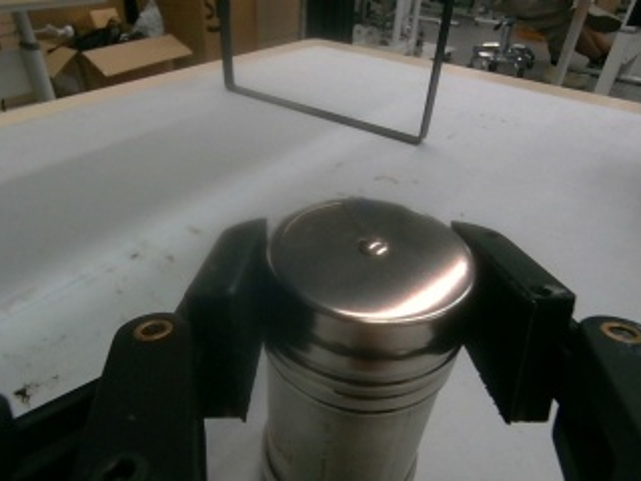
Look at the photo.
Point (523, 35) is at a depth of 330 cm.
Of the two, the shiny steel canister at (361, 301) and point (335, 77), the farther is point (335, 77).
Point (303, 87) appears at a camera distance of 43 cm.
